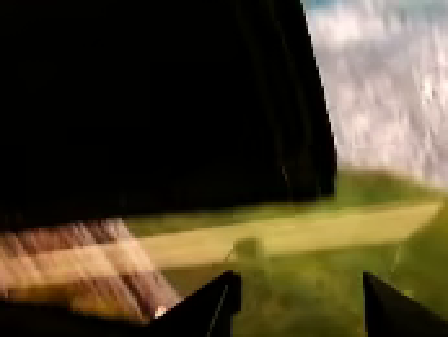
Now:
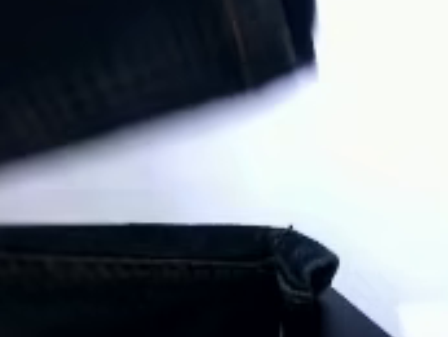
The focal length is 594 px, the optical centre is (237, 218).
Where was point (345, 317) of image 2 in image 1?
on the gripper
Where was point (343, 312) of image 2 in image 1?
on the gripper
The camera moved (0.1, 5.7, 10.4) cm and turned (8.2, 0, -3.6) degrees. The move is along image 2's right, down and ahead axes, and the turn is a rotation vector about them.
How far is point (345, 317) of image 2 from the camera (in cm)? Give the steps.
In image 1: it moves with the camera, so can't triangulate
Depth by eye: about 13.1 cm
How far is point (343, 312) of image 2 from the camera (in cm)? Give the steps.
In image 1: it moves with the camera, so can't triangulate
Depth by eye: about 13.5 cm
